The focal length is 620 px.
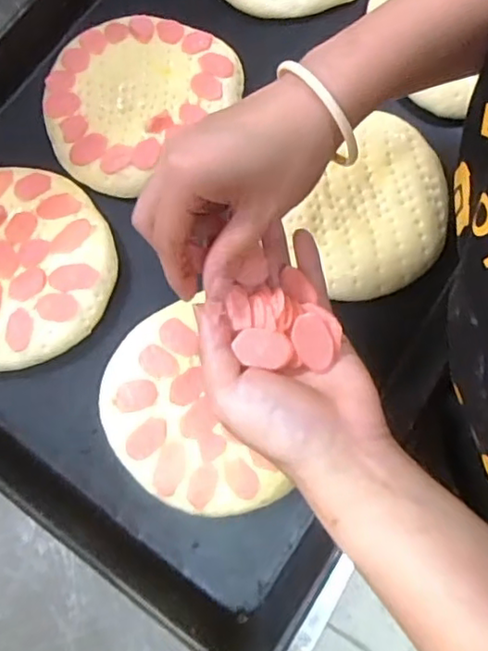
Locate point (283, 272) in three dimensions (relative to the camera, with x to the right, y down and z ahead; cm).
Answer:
(2.1, -3.1, 33.8)

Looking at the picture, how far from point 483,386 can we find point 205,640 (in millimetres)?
243

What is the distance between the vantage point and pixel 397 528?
0.288 metres

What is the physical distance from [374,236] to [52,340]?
242mm

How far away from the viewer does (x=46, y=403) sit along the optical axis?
460 mm

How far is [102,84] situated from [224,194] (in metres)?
0.235

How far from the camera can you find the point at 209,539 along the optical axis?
44.4cm

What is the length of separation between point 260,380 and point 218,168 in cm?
10.2

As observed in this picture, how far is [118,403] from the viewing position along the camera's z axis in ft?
1.439

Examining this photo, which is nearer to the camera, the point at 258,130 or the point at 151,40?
the point at 258,130

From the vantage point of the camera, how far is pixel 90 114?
0.455 meters

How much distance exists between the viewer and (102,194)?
467mm

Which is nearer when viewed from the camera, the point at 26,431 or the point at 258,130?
the point at 258,130

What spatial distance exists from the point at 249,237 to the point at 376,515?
13.2 cm

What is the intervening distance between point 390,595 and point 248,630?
16.9 cm

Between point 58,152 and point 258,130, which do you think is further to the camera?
point 58,152

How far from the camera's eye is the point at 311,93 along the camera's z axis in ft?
0.901

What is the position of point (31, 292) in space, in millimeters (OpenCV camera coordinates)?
(-152, -27, 445)

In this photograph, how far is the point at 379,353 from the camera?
1.540ft

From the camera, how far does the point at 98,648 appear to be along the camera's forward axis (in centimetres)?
44.6

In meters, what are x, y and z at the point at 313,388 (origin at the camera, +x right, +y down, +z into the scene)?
(0.033, 0.027, 0.314)
